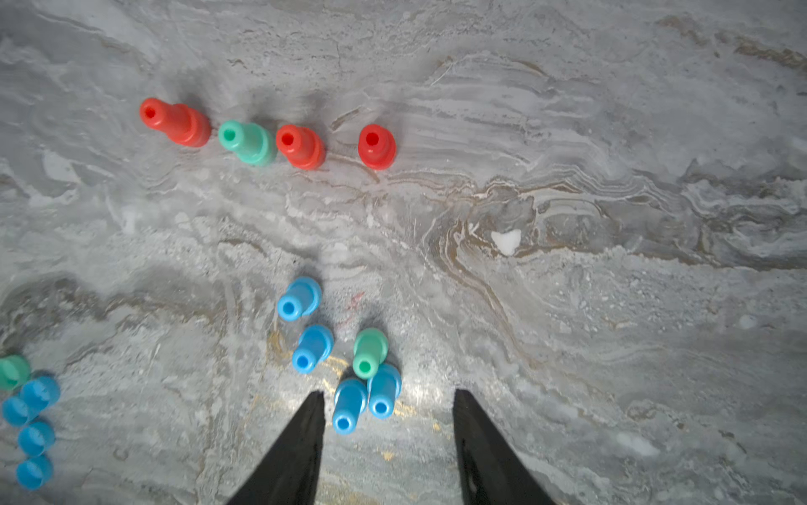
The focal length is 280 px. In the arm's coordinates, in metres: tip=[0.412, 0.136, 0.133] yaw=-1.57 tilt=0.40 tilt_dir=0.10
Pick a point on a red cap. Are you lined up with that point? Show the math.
Red cap: at (180, 121)
Where the gripper would land: (400, 306)
Error right in the picture ≈ -0.150 m
Error up in the picture ≈ 0.123 m
Picture right, in the arm's axes = (cos(yaw), sin(yaw)) = (cos(-1.57), sin(-1.57)) = (0.001, -1.000)
Picture up, in the arm's axes = (-sin(yaw), cos(yaw)) = (1.000, 0.001)
Move = error right × picture right + error up × picture up = -0.150 × (0.001, -1.000) + 0.123 × (1.000, 0.001) = (0.123, 0.150) m
Goal = tip + move = (0.412, 0.136) + (0.123, 0.150) = (0.535, 0.286) m
Length of the move = √(0.123² + 0.150²) = 0.194 m
Lined up (within 0.02 m)? 0.194 ≥ 0.02, so no
